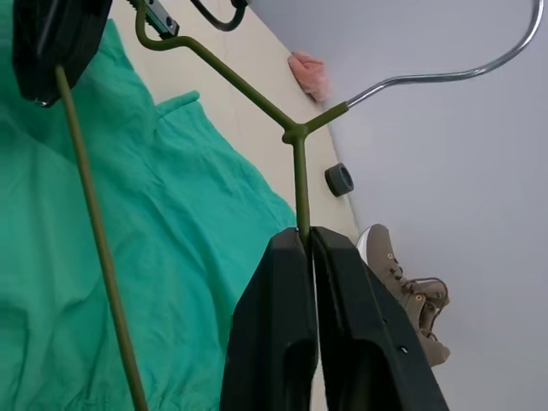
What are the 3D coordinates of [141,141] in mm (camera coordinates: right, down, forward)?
(-113, -56, 294)

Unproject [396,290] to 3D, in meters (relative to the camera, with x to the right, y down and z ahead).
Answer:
(0.214, 0.144, 0.564)

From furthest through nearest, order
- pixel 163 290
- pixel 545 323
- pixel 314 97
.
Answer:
pixel 314 97 → pixel 545 323 → pixel 163 290

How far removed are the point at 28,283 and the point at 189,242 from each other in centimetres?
13.1

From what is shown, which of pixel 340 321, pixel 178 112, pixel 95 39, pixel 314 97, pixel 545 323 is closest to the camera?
pixel 340 321

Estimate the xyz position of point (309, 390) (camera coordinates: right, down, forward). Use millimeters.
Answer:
(7, 35, 63)

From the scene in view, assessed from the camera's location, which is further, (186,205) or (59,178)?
(186,205)

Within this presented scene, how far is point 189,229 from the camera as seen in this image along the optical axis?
0.304 m

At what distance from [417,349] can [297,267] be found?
0.027 metres

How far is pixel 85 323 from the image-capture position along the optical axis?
0.643ft

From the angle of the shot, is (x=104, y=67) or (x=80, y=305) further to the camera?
(x=104, y=67)

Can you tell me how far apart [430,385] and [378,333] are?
11 millimetres

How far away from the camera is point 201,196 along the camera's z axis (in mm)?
343

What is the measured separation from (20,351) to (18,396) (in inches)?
0.81

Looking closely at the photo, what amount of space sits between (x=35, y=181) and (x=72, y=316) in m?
0.086

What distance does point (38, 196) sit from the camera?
0.672 ft

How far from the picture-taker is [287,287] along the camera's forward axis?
67 mm

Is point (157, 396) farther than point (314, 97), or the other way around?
point (314, 97)

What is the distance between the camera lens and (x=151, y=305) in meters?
0.236

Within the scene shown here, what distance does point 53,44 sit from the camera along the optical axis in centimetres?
14.2

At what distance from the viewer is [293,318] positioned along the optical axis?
0.061 metres

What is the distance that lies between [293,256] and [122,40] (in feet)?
1.136

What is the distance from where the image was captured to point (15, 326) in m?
0.170
